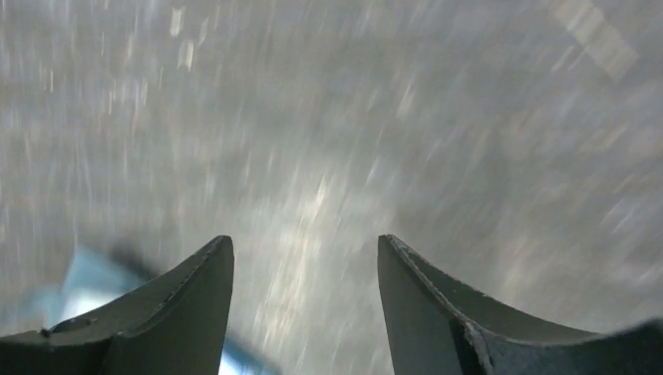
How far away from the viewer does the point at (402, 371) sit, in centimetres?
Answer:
11.2cm.
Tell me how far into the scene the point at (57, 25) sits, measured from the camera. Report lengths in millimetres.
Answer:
307mm.
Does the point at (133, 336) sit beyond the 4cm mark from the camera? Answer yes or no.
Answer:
Yes.
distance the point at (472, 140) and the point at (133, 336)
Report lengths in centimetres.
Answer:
19.5cm.
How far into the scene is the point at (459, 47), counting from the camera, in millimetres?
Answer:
225mm.
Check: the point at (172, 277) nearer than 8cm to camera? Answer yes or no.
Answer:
No.
